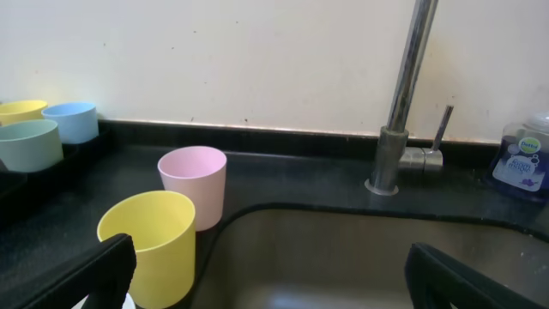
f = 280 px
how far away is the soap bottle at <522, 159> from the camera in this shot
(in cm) 39.6
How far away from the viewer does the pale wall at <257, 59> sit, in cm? 44.9
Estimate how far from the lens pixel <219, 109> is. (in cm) 49.1
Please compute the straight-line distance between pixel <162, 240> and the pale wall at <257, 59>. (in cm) 30.8
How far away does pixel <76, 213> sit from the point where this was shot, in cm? 35.0
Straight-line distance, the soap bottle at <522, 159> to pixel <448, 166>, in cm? 10.2
